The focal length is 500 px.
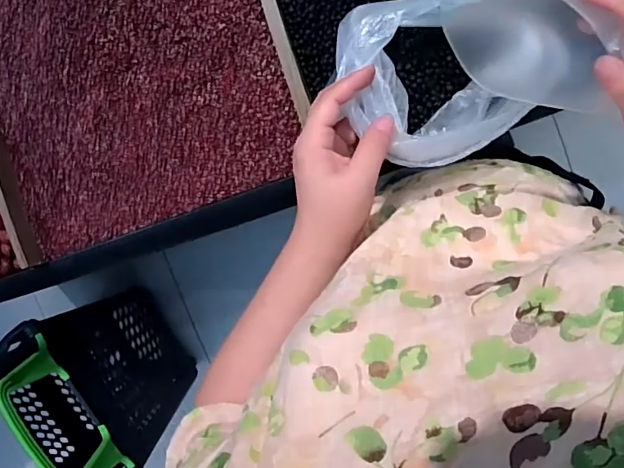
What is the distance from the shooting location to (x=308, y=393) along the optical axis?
0.826ft

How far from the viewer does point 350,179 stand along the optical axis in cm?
34.7

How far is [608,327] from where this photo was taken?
215 mm

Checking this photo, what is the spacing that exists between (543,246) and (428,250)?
0.084 metres

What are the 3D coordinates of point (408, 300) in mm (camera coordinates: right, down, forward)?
(56, 40, 293)

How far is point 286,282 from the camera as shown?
0.376m

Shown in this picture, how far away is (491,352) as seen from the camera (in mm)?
243

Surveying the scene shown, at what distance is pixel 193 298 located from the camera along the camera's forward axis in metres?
1.517

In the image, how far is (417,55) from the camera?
442 millimetres

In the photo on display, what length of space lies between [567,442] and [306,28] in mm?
419

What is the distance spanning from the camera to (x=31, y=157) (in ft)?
1.786

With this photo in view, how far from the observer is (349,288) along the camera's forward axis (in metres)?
0.311

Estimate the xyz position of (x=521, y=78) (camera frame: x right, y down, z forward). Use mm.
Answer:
(192, -141, 416)

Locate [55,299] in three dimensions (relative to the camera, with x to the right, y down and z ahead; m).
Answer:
(-0.872, 0.257, 1.530)
